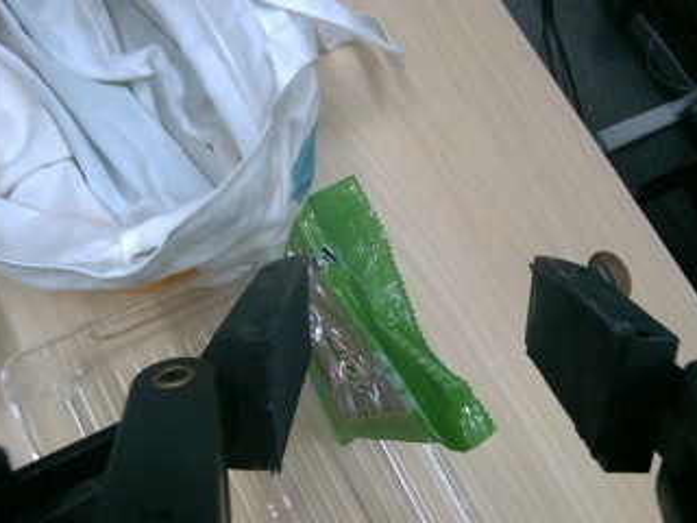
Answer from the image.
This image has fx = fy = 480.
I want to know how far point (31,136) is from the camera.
~11.8 inches
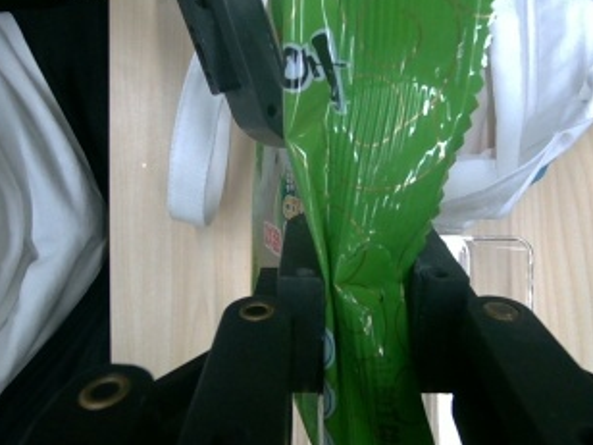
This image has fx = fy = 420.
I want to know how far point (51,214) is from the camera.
~12.9 inches
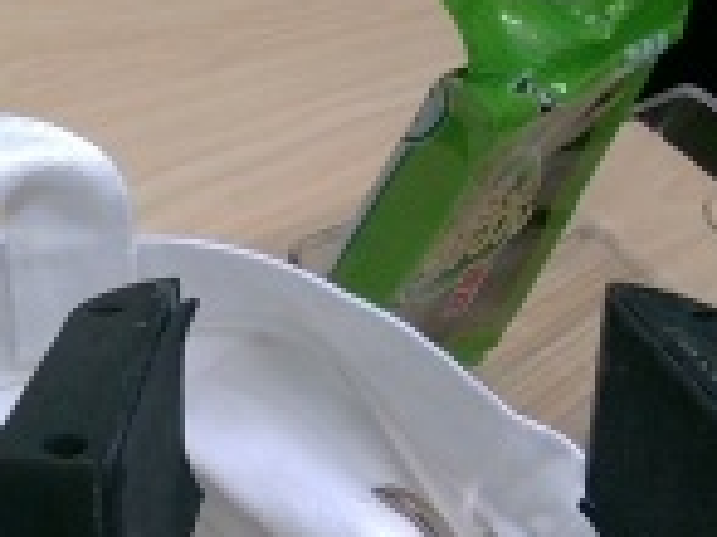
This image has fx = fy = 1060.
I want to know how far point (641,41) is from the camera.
~10.8 inches
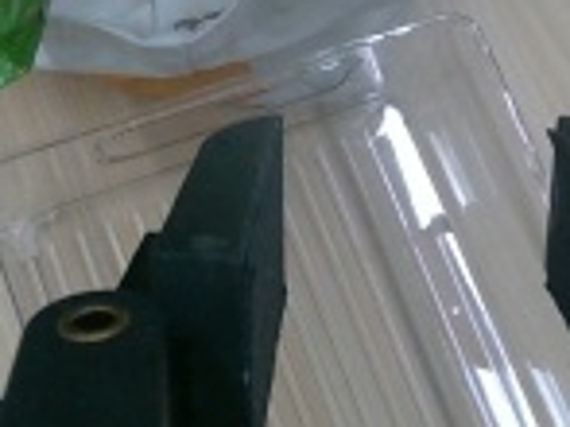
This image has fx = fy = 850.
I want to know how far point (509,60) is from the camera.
~13.5 inches
